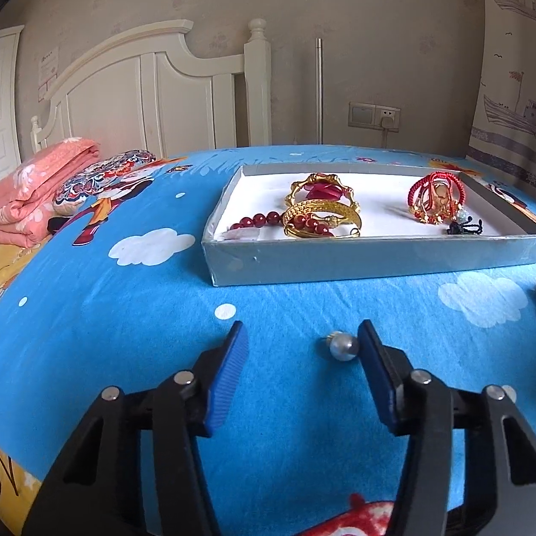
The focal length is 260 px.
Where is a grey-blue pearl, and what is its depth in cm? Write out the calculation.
Position in the image: (342, 344)
Endpoints: (339, 331), (348, 361)
Span in the image = √((348 − 339)² + (361 − 331)²) = 31 px
Physical span ≈ 1.5 cm
Depth = focal length × physical span ÷ span in the image = 260 × 1.5 ÷ 31 = 12.6 cm
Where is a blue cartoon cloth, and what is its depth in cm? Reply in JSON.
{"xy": [118, 302], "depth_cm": 14.5}
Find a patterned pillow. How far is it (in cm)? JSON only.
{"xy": [99, 175], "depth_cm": 52.1}
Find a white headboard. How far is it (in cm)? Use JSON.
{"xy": [139, 89], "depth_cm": 70.2}
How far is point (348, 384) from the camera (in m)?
0.108
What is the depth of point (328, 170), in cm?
28.9
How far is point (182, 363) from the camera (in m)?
0.114
